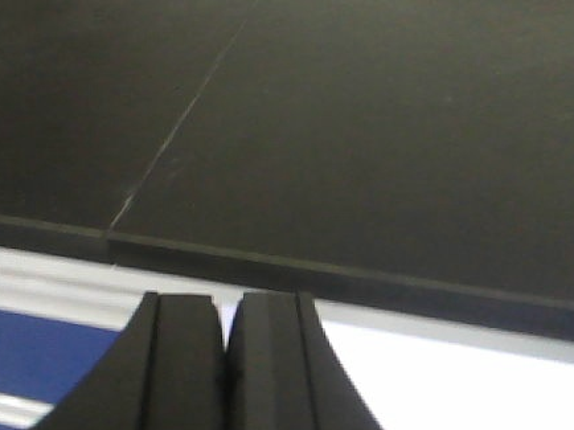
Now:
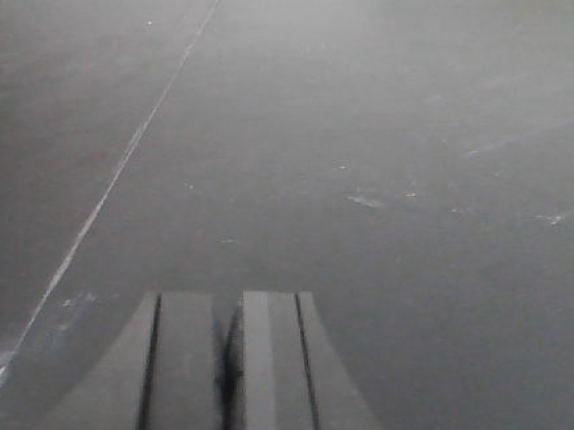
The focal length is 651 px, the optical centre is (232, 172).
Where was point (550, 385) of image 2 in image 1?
[544, 216]
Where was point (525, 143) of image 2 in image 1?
[546, 66]
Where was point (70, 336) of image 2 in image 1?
[178, 180]
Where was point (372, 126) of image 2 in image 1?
[416, 52]
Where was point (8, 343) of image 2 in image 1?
[132, 182]
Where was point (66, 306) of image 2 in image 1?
[174, 162]
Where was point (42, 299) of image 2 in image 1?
[154, 158]
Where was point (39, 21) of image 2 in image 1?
out of view
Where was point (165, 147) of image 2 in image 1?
[243, 64]
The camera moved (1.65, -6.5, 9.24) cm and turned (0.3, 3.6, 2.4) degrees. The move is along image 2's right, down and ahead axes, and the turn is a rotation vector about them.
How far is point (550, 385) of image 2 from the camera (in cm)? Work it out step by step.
Same point in image 1: (544, 216)
Lens distortion: small
Corrected for the turn = (544, 216) rotated by (-0.3, -3.6, -2.4) degrees = (497, 206)
Parallax in y = 206 - 385 = -179 px
Pixels from centre = 206 - 172 = 34 px
Depth = (focal length * move down - pixels from centre * move ahead) / parallax = (651 * (-6.5) - 34 * 9.24) / (-179) = (-4231.5 - 314.16) / (-179) = -4545.66 / (-179) = 25.4 cm
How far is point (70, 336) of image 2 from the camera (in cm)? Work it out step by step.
Same point in image 1: (178, 180)
Lens distortion: small
Corrected for the turn = (178, 180) rotated by (-0.3, -3.6, -2.4) degrees = (137, 187)
Parallax in y = 187 - 336 = -149 px
Pixels from centre = 187 - 172 = 15 px
Depth = (focal length * move down - pixels from centre * move ahead) / parallax = (651 * (-6.5) - 15 * 9.24) / (-149) = (-4231.5 - 138.6) / (-149) = -4370.1 / (-149) = 29.3 cm
